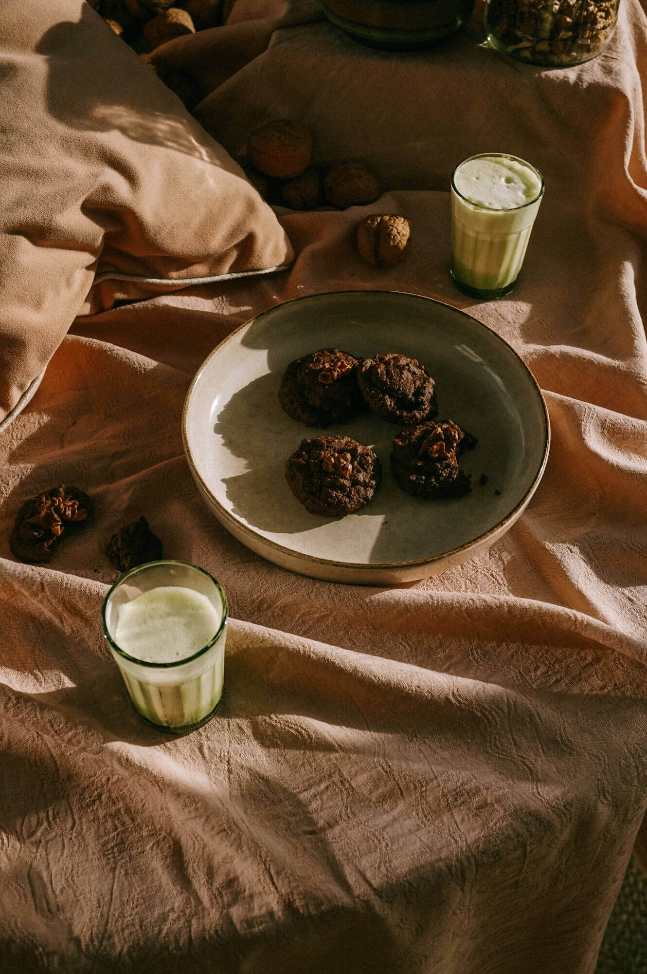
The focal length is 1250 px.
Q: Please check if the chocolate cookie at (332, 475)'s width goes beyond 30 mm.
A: yes
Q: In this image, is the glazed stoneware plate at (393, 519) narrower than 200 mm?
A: no
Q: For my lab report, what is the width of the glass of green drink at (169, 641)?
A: 67 mm
